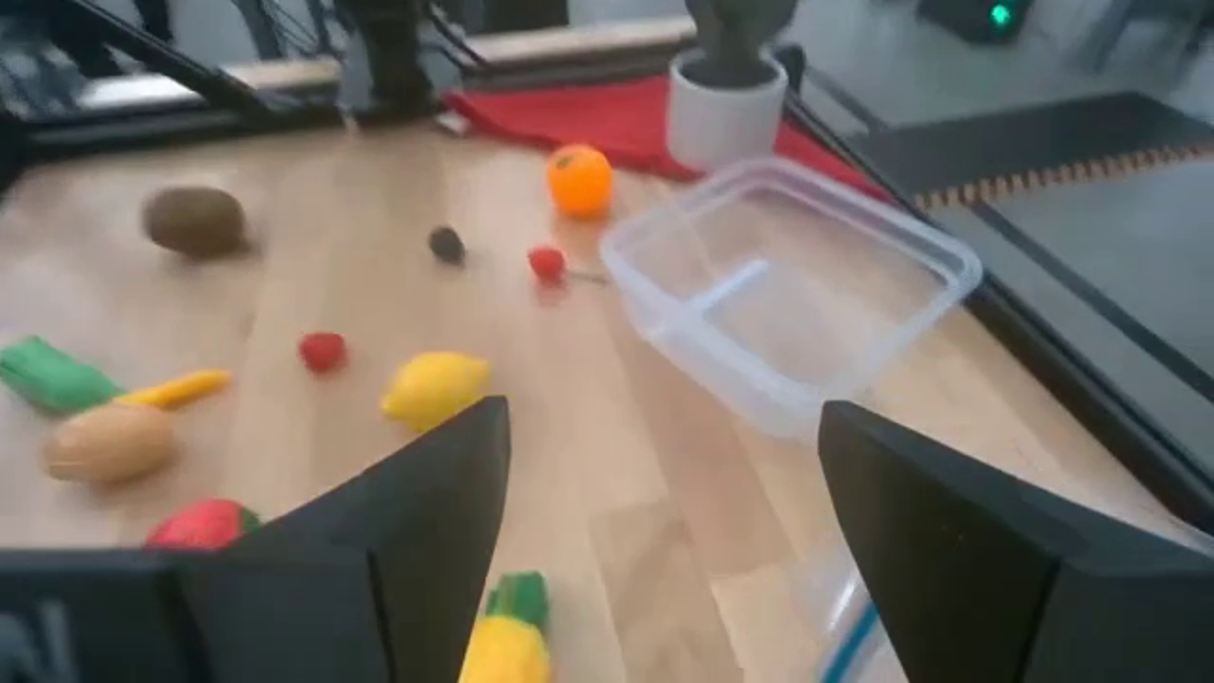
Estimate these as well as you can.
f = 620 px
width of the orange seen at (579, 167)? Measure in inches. 2 inches
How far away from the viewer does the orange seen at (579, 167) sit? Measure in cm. 48 centimetres
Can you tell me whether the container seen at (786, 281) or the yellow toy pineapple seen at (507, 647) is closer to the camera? the yellow toy pineapple
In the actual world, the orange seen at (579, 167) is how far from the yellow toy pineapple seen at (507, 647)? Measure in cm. 35 centimetres
